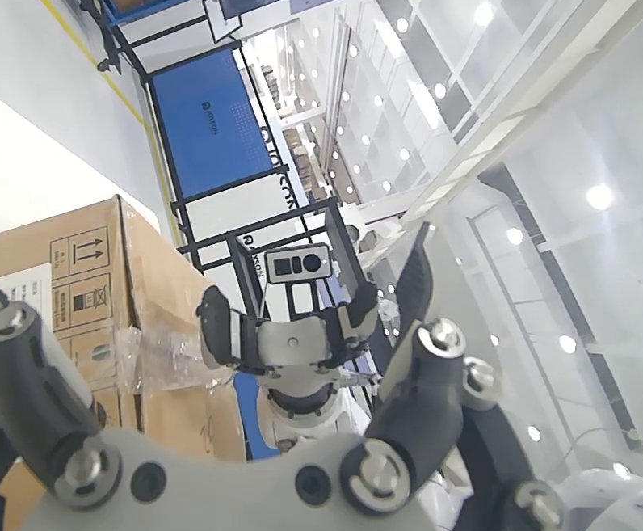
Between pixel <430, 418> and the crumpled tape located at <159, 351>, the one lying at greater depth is the crumpled tape located at <159, 351>.
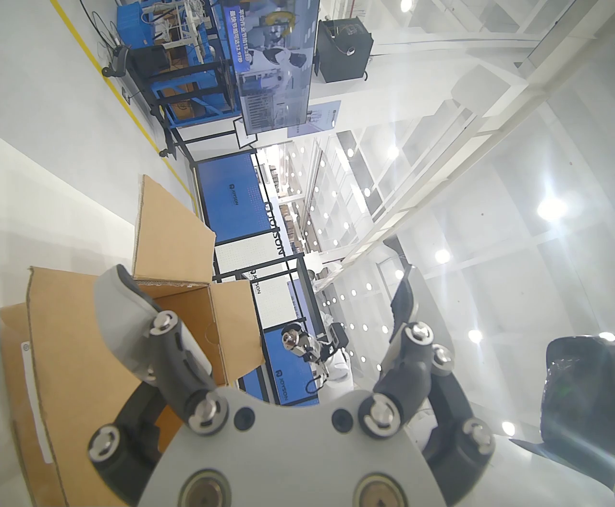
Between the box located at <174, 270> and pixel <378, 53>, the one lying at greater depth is pixel <378, 53>.
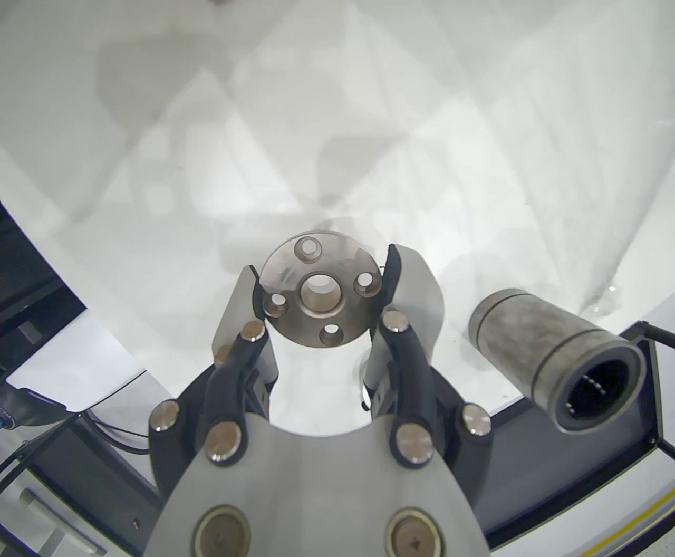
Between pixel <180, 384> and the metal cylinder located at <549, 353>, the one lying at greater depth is pixel <180, 384>.
